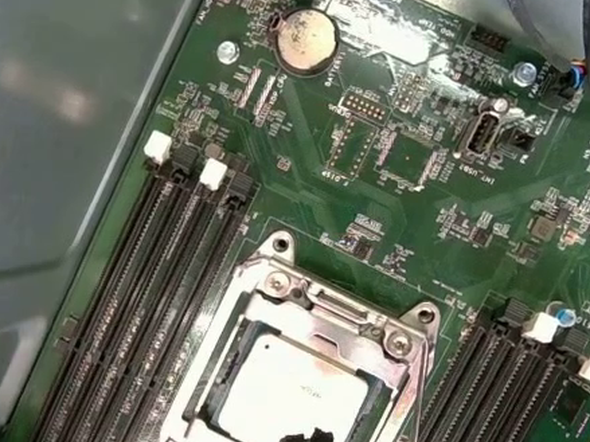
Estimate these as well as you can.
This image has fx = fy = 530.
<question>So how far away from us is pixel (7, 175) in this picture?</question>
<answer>Somewhere near 126 mm.</answer>
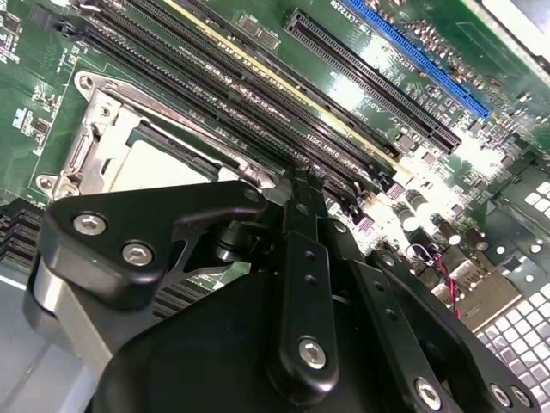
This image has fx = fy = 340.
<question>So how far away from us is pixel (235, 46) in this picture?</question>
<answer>Somewhere near 136 mm.</answer>
